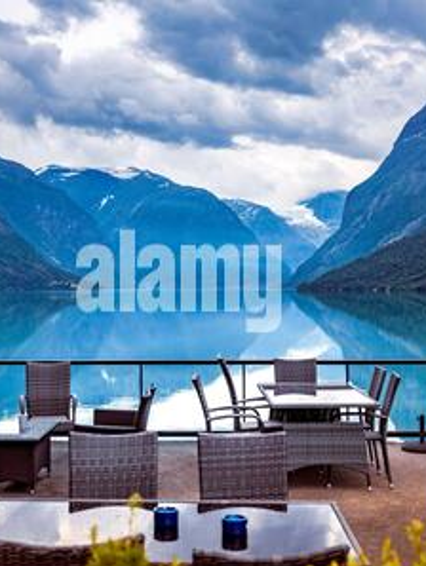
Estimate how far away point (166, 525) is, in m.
2.928
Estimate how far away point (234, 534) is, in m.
2.844
